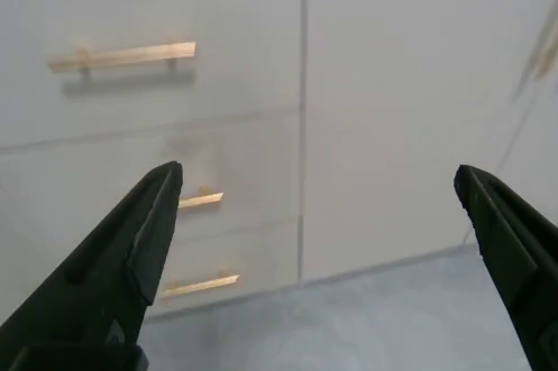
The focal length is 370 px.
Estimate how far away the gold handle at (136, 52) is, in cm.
42.0
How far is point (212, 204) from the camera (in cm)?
63.4
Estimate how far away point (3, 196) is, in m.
0.52
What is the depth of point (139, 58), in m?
0.44
